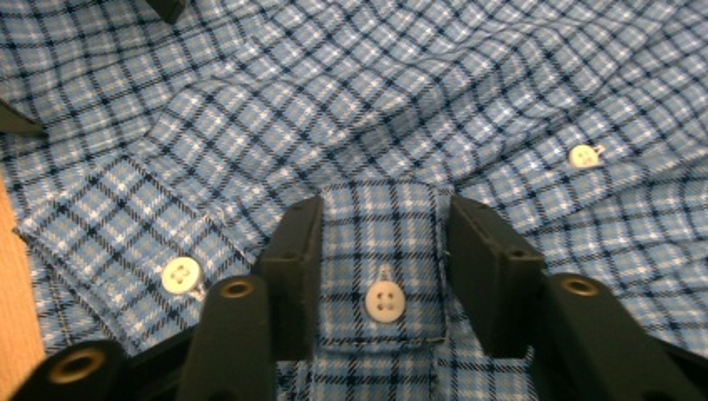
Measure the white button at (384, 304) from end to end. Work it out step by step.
True size: about 1.0 cm
Endpoints: (382, 319), (388, 283)
Size in pixels = sqrt((388 - 382)^2 + (319 - 283)^2) = 36 px
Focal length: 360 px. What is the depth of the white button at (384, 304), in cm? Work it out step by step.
Depth = focal length * true size / size in pixels = 360 * 1.0 / 36 = 10.0 cm
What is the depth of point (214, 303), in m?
0.061
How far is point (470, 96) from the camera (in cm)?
12.7
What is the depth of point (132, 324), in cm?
9.3
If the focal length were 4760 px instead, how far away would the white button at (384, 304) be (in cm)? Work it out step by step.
Depth = focal length * true size / size in pixels = 4760 * 1.0 / 36 = 132.2 cm
